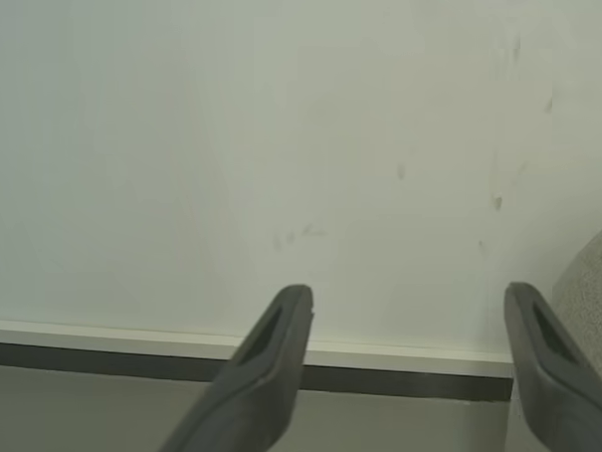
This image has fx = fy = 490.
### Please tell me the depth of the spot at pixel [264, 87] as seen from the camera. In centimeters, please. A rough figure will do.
~41 cm

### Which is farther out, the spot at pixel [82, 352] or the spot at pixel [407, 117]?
the spot at pixel [82, 352]

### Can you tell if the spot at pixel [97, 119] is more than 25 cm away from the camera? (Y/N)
Y

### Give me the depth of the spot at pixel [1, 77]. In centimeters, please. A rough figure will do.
~47 cm

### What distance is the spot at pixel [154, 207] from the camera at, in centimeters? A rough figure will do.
~49 cm

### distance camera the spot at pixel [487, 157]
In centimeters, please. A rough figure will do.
~38 cm

